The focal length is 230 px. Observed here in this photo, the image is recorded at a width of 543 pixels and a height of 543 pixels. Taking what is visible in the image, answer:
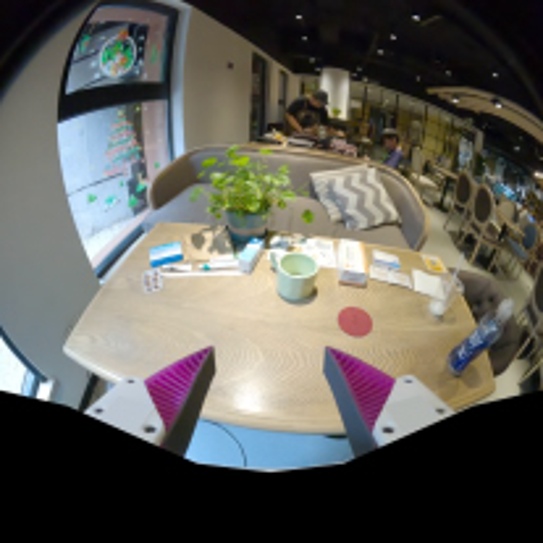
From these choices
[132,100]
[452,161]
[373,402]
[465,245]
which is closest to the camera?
[373,402]

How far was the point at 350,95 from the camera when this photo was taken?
4.28 metres

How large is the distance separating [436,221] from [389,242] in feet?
8.55

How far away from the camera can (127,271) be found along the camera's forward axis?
23.97 inches

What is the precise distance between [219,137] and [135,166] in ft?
4.26

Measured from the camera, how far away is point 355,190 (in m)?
1.31

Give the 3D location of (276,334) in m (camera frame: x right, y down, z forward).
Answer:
(0.011, 0.138, 0.489)

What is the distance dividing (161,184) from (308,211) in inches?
43.97

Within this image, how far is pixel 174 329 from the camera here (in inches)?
18.77

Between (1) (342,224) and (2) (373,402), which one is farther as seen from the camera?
(1) (342,224)

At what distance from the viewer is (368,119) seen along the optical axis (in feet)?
14.94

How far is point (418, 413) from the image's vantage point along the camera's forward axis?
0.06 m

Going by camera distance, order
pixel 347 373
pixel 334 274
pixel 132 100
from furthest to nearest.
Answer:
pixel 132 100
pixel 334 274
pixel 347 373

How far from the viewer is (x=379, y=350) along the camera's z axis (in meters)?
0.46

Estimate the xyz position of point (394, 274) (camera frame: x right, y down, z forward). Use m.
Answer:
(0.397, 0.011, 0.664)

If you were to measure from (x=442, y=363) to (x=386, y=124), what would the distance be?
20.578 ft

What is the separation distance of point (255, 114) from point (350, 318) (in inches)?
174.44

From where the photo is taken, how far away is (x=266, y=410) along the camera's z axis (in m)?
0.36

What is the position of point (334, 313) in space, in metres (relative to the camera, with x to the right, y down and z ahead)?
(0.153, 0.103, 0.540)

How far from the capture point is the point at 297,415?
0.35 metres

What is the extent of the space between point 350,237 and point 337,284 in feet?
2.35

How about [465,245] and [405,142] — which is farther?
[405,142]
